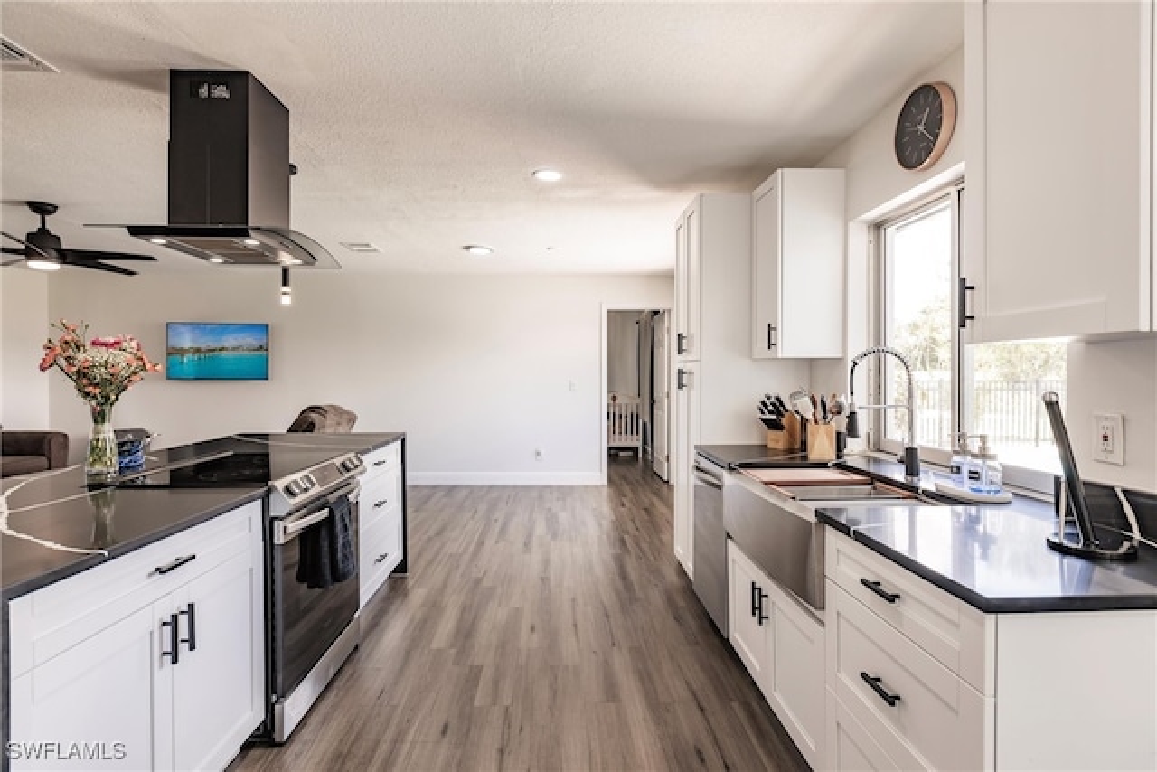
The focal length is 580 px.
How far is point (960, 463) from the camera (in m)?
1.852
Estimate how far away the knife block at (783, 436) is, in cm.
296.3
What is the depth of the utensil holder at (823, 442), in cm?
268.6
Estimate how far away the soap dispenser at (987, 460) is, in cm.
175.8
